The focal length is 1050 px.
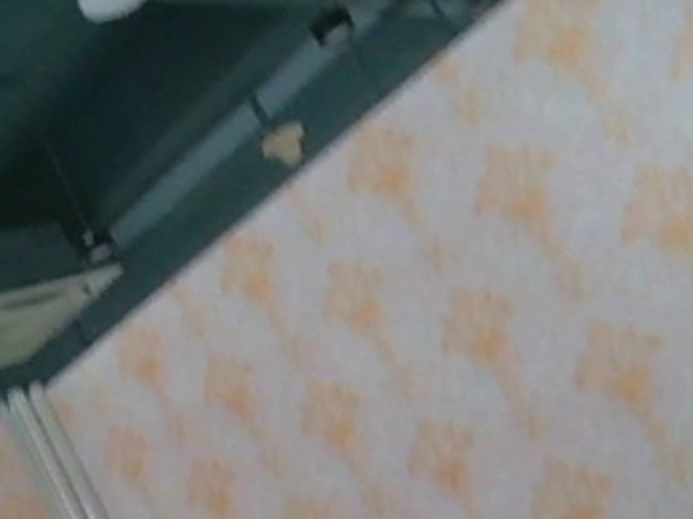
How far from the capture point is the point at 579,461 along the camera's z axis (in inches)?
25.27

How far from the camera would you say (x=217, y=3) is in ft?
11.932

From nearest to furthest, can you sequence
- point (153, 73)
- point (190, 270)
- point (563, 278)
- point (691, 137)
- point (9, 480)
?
point (691, 137), point (563, 278), point (190, 270), point (9, 480), point (153, 73)

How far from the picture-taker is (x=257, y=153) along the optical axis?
13.042ft

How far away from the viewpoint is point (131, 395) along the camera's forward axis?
2.838ft

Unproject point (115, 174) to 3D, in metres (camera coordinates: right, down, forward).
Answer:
(-0.894, -0.325, 4.055)

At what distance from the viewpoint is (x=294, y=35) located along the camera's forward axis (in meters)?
3.627

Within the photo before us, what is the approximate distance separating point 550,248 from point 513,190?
42mm

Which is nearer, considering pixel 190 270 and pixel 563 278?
pixel 563 278

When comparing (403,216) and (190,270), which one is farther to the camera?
(190,270)

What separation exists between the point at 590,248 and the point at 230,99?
10.555 ft

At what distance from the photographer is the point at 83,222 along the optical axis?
420.7 centimetres

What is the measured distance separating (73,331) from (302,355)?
13.685 feet

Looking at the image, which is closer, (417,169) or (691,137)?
(691,137)

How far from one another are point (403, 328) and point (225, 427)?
0.627 feet

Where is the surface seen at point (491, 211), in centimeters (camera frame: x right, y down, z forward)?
(8.9, -2.9, 65.3)

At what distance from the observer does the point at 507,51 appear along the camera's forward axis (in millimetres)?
631

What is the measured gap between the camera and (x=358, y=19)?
11.883 feet

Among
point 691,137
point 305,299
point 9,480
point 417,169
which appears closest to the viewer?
point 691,137

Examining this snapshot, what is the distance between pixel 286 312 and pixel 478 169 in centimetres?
18.7

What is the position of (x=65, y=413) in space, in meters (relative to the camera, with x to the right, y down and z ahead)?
(-0.252, 0.138, 0.917)

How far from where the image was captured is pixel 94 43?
148.95 inches

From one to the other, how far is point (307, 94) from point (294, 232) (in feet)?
10.327
